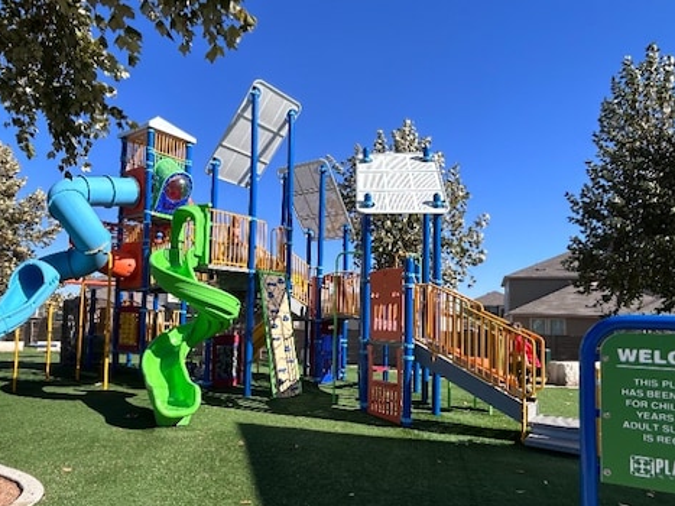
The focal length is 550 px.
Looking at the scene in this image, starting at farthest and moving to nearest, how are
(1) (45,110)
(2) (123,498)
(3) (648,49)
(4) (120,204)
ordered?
(3) (648,49)
(4) (120,204)
(1) (45,110)
(2) (123,498)

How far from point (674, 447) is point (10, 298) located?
496 inches

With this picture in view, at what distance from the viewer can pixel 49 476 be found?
578cm

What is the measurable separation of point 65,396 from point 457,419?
8.12 metres

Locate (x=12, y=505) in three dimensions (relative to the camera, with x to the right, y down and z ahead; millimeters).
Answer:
(-3073, 2383, 4809)

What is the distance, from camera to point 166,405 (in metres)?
8.47

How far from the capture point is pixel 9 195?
104 feet

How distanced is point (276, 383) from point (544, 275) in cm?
3034

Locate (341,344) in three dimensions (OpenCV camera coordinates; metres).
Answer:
(0.12, 3.08, 18.13)

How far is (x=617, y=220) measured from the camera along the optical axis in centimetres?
1885

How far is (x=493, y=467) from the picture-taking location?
6.87 metres

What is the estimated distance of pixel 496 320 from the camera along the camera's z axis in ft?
29.0

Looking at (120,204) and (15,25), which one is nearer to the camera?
(15,25)

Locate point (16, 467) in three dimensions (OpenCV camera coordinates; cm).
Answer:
(-382, 255, 609)

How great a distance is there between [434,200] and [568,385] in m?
11.3

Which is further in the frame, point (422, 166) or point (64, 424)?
point (422, 166)

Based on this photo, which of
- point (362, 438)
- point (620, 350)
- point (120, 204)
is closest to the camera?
point (620, 350)

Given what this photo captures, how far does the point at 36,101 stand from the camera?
6.67m

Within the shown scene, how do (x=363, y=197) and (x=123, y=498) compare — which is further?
(x=363, y=197)

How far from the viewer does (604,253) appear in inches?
770

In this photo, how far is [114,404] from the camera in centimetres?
1022

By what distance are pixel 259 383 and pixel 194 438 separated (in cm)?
718

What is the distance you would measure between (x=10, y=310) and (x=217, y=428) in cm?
611
